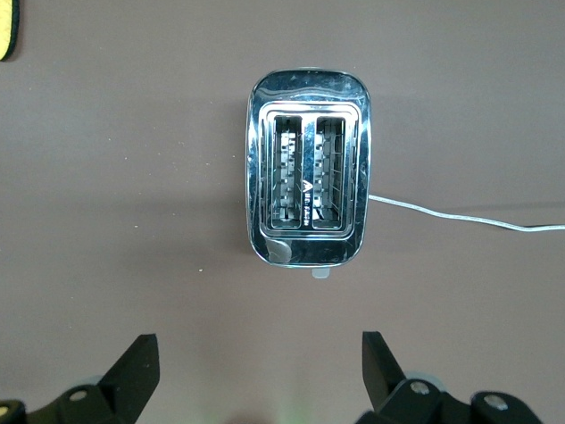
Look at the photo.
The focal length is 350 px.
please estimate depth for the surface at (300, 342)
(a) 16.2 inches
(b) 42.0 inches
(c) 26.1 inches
c
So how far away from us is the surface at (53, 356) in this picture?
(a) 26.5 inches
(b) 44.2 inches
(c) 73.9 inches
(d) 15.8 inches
a
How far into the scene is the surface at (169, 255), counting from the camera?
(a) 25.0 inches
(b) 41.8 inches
a
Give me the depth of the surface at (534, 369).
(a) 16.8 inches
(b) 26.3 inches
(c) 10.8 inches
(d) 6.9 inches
b
